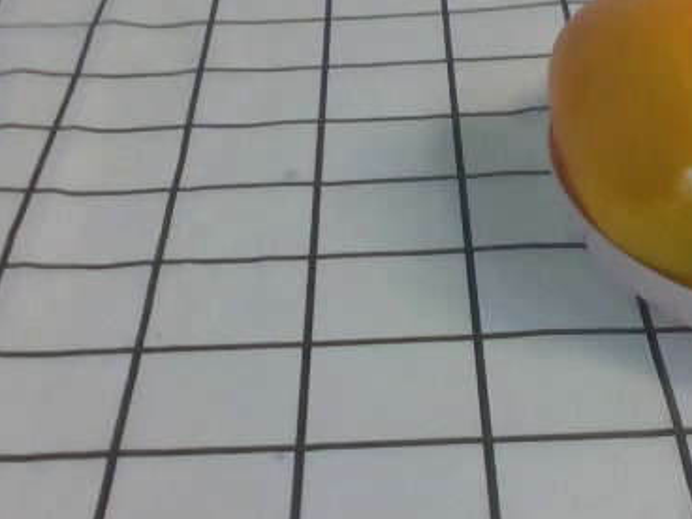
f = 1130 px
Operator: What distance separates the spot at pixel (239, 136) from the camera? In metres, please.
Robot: About 0.421 m from the camera.
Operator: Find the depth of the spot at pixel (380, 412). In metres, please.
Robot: 0.303 m or so.
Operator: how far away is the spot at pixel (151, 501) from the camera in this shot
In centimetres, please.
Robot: Roughly 28.7 cm from the viewpoint.
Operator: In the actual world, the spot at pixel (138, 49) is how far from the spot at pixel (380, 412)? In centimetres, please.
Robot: Approximately 23.9 cm.
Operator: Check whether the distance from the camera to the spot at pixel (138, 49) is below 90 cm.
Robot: yes
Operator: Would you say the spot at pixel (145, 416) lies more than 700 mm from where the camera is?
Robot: no
